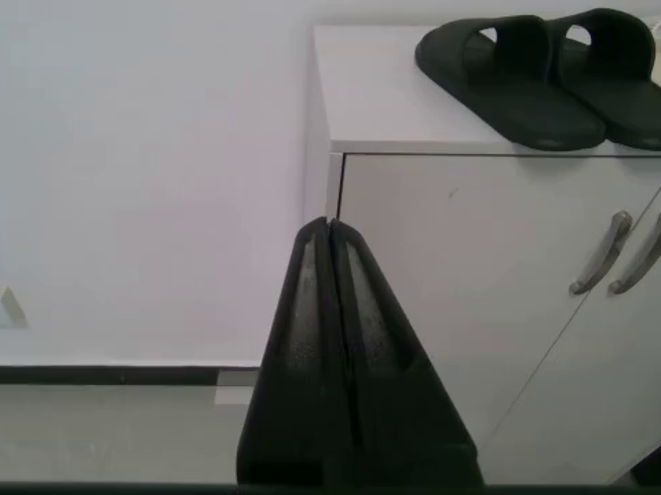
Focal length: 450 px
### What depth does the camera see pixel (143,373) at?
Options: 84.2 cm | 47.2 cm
84.2 cm

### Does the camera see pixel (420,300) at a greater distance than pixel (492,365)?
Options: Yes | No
No

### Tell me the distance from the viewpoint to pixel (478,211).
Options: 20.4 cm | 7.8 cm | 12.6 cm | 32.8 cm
32.8 cm

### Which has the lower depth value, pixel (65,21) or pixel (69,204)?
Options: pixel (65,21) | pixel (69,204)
pixel (65,21)

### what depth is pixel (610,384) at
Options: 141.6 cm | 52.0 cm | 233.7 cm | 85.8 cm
52.0 cm

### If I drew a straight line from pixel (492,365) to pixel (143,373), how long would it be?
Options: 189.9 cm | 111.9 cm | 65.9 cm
65.9 cm

